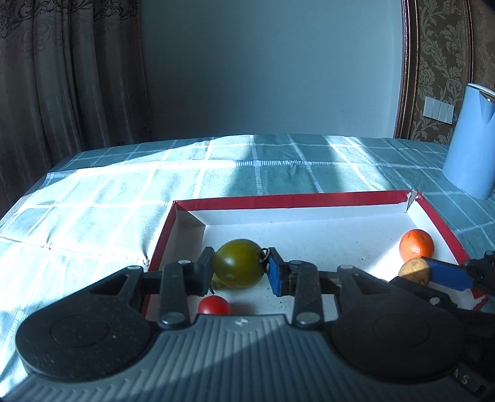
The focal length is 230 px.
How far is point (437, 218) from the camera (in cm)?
20.8
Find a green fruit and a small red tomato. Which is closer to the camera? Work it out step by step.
Green fruit: pixel (238, 267), depth ≈ 13.3 cm
Small red tomato: pixel (212, 305), depth ≈ 15.6 cm
Depths: 13.3 < 15.6
Answer: green fruit
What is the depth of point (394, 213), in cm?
26.4
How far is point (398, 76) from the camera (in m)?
0.70
